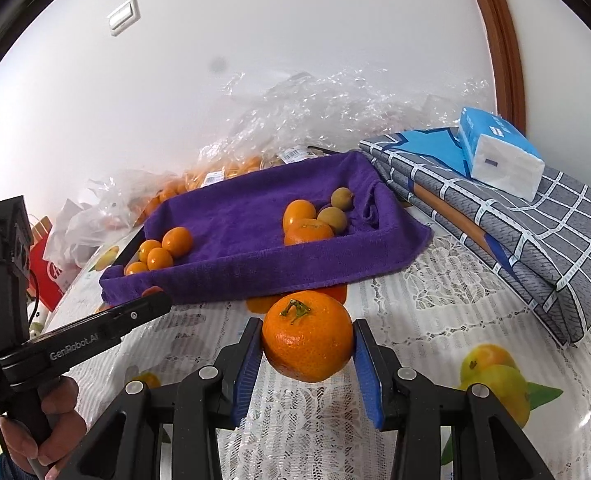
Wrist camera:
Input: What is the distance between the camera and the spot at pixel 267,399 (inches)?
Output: Looks like 5.1 in.
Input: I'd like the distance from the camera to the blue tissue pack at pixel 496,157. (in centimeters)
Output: Roughly 19.1 cm.
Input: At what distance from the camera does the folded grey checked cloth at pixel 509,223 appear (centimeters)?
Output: It's 13.0 cm away.
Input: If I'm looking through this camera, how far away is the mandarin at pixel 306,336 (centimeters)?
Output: 9.4 cm or so.
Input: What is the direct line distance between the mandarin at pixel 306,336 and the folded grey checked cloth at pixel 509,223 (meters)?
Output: Close to 0.158 m.
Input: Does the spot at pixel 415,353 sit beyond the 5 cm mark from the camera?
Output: Yes.
